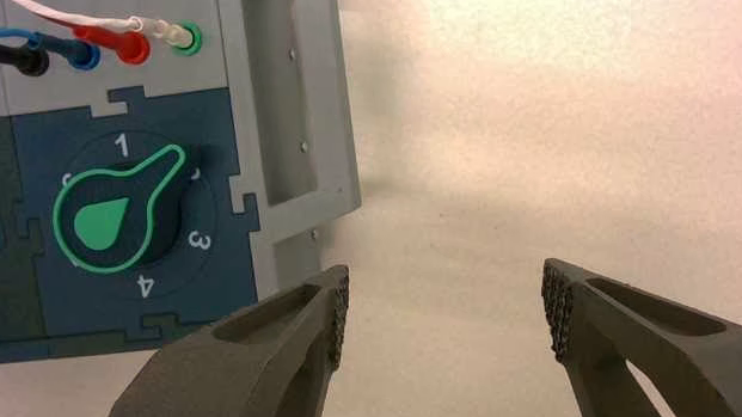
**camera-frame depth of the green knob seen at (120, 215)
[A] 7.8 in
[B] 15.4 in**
A

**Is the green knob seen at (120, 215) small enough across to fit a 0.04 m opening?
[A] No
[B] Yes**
A

